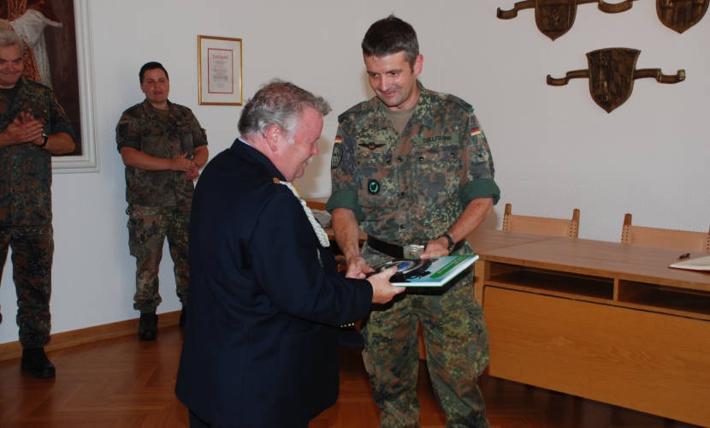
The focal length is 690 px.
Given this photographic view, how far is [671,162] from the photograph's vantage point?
4.91 metres

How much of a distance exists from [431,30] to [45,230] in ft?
12.2

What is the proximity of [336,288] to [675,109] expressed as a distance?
392 centimetres

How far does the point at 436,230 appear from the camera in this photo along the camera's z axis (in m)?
2.62

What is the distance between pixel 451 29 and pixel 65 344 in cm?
406

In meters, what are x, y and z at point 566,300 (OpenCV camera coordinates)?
(1.04, 0.43, 3.36)

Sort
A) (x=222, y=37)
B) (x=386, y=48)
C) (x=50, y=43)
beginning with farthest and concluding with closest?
1. (x=222, y=37)
2. (x=50, y=43)
3. (x=386, y=48)

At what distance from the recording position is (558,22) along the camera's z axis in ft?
17.6

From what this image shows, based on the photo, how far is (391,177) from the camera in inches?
105

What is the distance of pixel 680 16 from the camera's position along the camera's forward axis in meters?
4.72

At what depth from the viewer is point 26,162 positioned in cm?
408

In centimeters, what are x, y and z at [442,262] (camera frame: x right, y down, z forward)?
(28, 16, 221)

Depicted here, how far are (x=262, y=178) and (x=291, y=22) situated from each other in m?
4.43

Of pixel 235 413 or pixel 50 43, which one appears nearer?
pixel 235 413

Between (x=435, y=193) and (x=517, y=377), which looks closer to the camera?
(x=435, y=193)

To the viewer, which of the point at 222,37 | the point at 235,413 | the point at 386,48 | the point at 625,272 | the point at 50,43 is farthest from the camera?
the point at 222,37

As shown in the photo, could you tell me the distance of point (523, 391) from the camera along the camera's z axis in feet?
13.2

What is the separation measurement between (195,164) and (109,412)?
1989 millimetres

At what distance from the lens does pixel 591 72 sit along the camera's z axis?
5.18 metres

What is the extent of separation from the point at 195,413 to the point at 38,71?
352 centimetres

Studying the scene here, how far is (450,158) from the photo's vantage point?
2.61 metres

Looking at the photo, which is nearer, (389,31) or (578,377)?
(389,31)

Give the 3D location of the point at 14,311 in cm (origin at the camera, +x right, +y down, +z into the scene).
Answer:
(-232, 66, 467)
